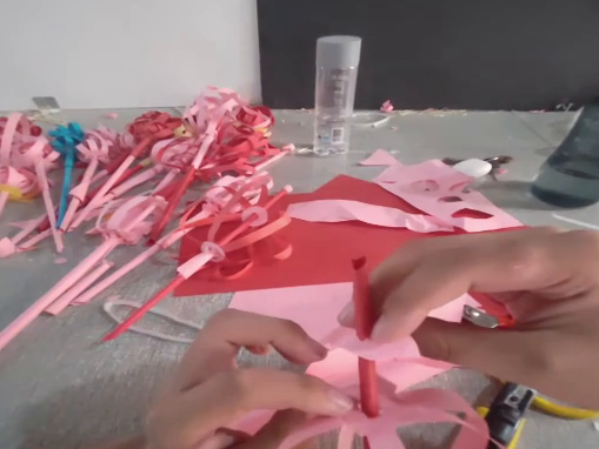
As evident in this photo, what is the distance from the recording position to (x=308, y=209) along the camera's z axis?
0.490 m

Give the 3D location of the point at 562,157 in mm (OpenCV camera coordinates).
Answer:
(312, -103, 465)

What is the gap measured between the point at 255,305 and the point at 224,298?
3.5 centimetres

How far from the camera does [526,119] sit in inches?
29.38

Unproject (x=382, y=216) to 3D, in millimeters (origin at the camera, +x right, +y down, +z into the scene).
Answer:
(103, -11, 469)

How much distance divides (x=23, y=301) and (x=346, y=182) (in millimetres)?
444

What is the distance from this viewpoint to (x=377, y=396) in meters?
0.140

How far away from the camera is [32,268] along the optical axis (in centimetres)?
40.7

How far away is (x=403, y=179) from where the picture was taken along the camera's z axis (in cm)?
55.5

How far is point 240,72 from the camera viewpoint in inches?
30.85

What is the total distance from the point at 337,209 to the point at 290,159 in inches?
8.52

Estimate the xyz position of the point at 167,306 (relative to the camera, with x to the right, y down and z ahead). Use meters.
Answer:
(-0.129, 0.106, 0.349)

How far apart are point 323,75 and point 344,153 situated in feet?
0.495

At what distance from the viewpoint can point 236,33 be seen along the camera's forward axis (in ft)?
2.518

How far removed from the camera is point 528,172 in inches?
22.55

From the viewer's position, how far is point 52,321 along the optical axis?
0.334 m
